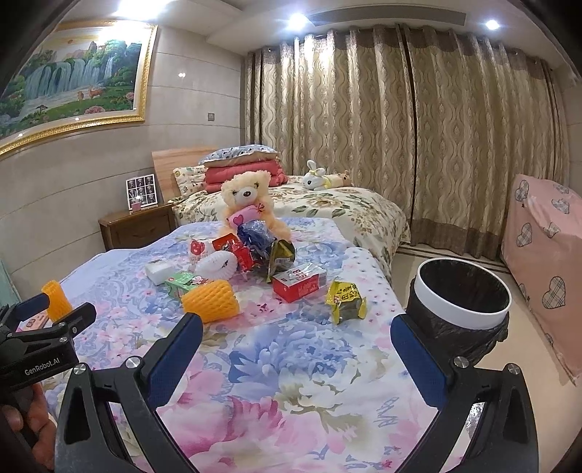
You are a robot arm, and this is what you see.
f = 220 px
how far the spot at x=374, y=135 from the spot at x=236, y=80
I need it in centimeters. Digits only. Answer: 178.2
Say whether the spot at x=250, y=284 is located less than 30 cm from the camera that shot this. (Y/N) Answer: N.
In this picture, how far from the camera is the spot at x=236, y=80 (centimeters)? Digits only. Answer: 207.9
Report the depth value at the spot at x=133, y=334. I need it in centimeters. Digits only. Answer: 25.5
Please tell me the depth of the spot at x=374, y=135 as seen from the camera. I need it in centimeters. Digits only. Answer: 174.5
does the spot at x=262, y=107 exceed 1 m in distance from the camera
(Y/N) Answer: Y.
